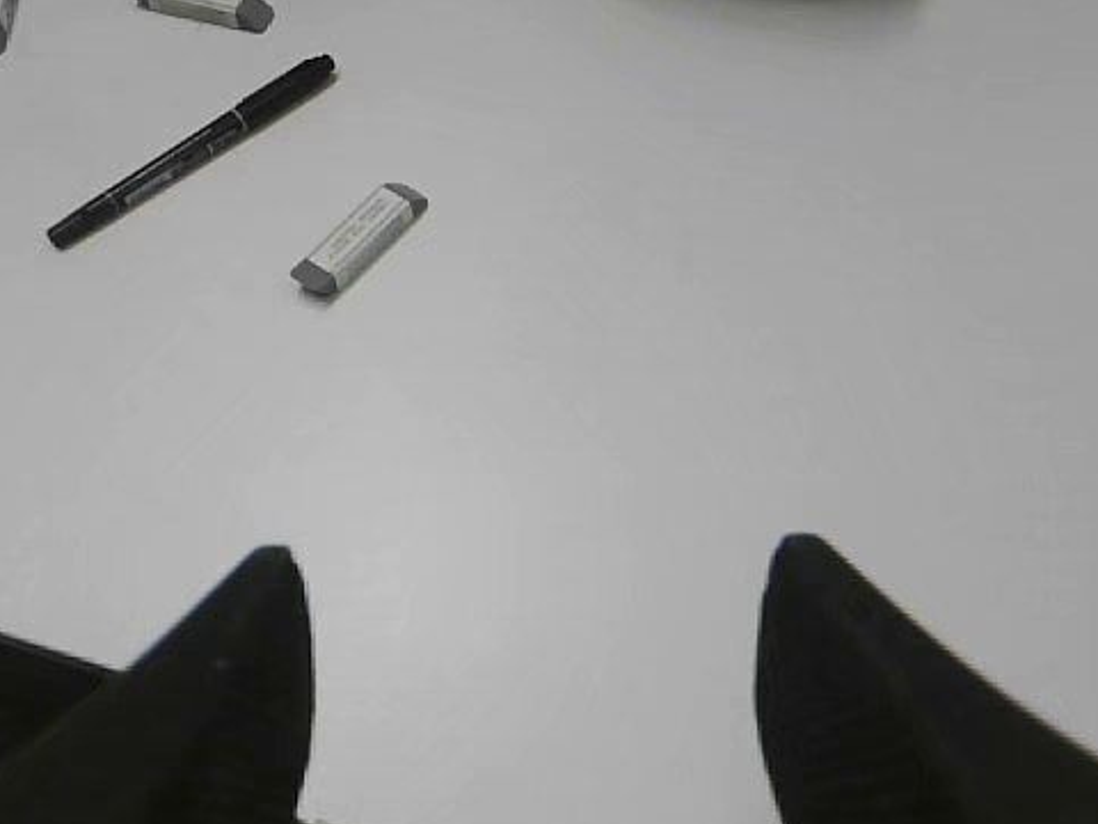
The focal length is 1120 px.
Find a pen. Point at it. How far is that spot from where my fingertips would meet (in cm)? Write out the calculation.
Where the fingertips would meet: at (539, 630), depth ≈ 12.1 cm
Pen: at (296, 83), depth ≈ 47.4 cm
Ahead = object depth - fingertip depth = 47.4 - 12.1 = 35.3 cm
Right of the fingertips ≈ -10.6 cm
Down from the fingertips ≈ -15.6 cm
Total distance = √(ahead² + right² + down²) = √(35.3² + (-10.6)² + (-15.6)²) = 40.0 cm
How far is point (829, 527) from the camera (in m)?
0.373
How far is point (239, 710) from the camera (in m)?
0.095
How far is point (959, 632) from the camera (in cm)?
35.4
